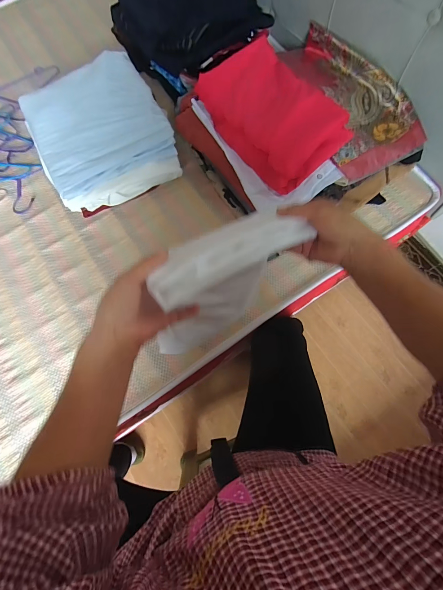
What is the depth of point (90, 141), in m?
0.645
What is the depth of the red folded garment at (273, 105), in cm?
66.6
